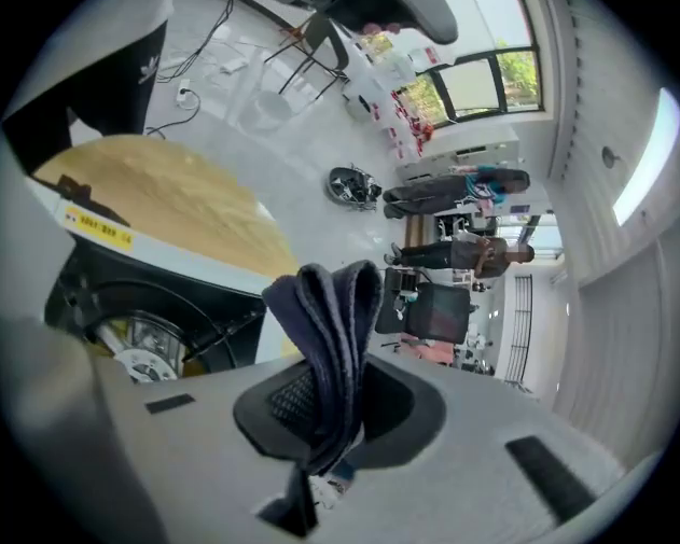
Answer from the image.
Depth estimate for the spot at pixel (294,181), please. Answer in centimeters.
Approximately 102.9 centimeters.

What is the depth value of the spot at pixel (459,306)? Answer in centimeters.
Approximately 117.2 centimeters.

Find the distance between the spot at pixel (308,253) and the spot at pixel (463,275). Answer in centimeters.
Approximately 639.9 centimeters.

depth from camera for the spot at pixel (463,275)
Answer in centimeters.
Approximately 524.4 centimeters.

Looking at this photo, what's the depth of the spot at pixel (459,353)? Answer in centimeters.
Approximately 291.2 centimeters.

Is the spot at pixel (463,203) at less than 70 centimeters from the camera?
Nope.

